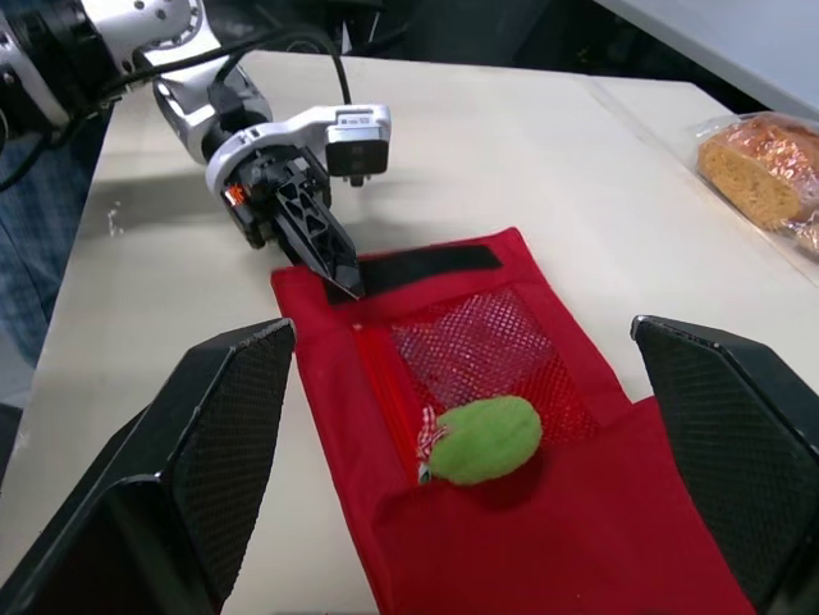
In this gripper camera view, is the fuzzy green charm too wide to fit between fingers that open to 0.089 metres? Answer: nope
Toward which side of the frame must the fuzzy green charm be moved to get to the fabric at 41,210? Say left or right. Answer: left
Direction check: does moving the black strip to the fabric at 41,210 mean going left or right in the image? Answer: left
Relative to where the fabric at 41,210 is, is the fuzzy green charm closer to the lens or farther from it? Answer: closer
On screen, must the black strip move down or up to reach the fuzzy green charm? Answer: down
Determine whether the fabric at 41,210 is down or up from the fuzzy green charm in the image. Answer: up
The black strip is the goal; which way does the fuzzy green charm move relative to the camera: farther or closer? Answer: farther
